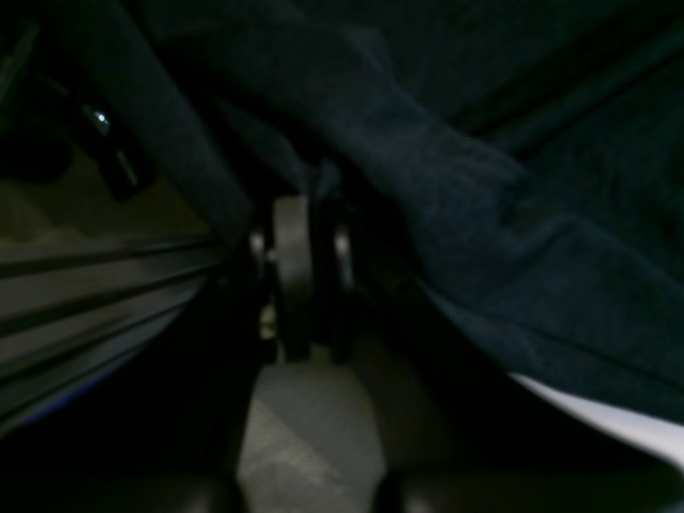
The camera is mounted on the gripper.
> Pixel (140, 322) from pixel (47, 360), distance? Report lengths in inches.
Around 2.1 inches.
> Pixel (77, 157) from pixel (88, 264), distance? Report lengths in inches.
Around 36.6 inches.
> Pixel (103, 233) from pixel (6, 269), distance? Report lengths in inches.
Around 35.3 inches.
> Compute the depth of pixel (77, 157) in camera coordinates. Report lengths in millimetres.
Around 933 millimetres.
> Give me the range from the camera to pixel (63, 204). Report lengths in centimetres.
Around 94.4 centimetres.
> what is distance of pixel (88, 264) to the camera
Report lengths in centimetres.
Around 20.8 centimetres.
